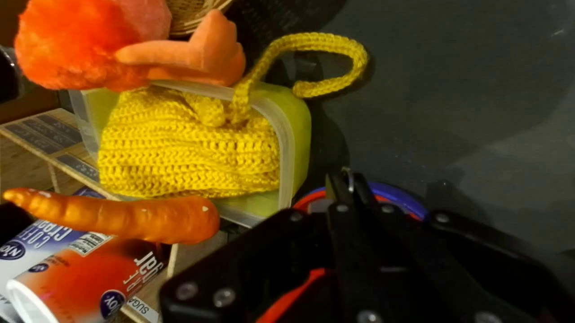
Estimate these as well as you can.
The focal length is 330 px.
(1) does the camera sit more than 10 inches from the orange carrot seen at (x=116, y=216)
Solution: no
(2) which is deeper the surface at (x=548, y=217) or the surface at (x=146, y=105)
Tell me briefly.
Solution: Looks like the surface at (x=146, y=105).
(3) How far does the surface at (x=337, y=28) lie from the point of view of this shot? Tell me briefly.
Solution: The surface at (x=337, y=28) sits about 9.6 inches away.
